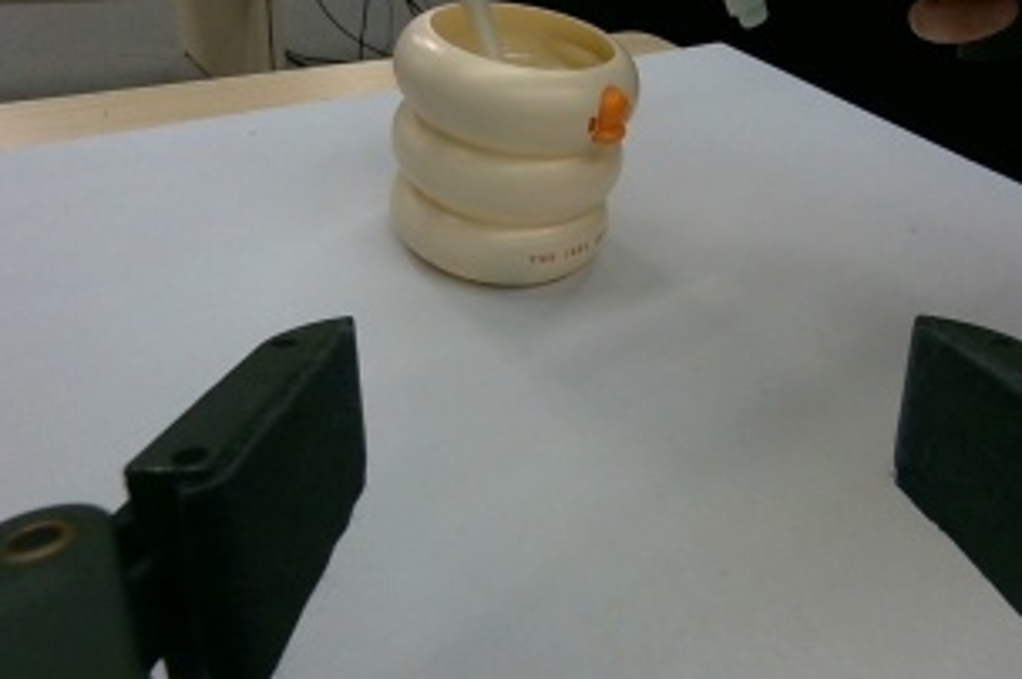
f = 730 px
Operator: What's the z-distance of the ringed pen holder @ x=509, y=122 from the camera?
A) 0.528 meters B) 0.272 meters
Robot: B
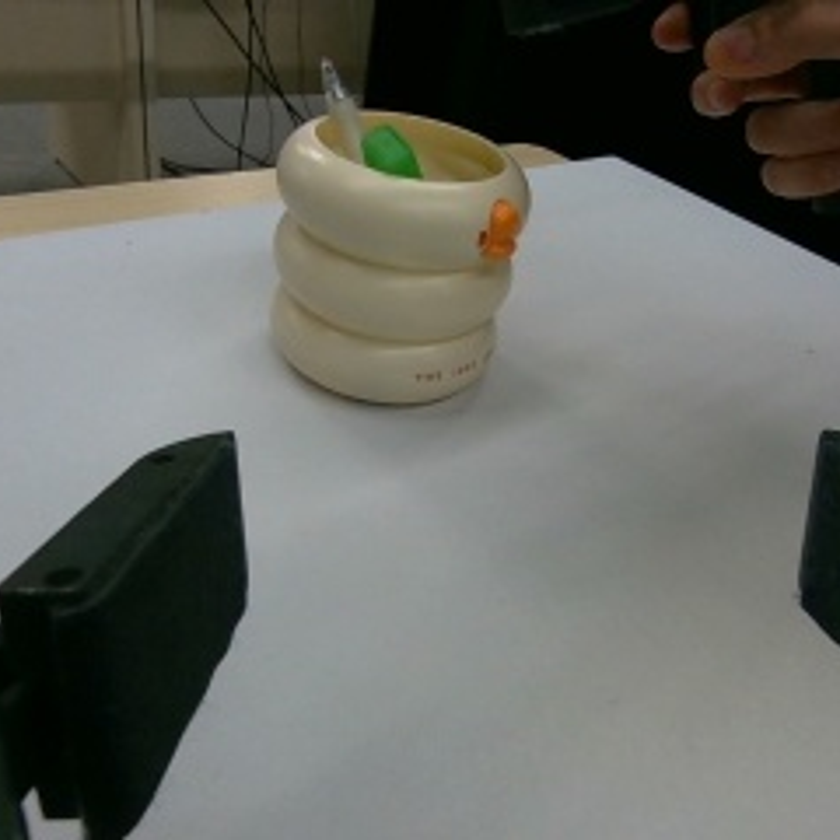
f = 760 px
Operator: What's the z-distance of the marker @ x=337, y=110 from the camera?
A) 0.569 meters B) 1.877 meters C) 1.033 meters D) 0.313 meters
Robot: D
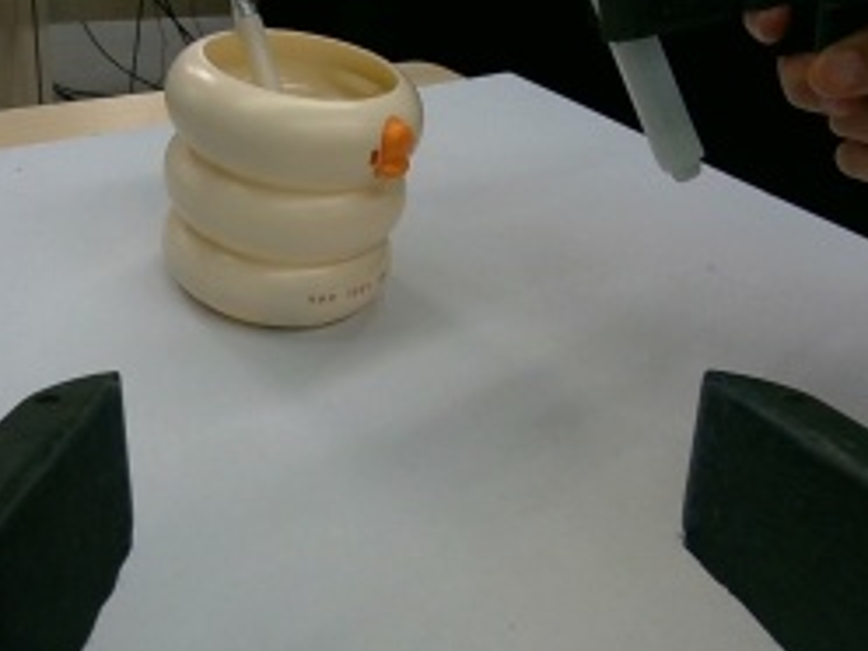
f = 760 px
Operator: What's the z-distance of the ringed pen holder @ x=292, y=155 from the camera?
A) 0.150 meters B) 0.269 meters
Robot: B
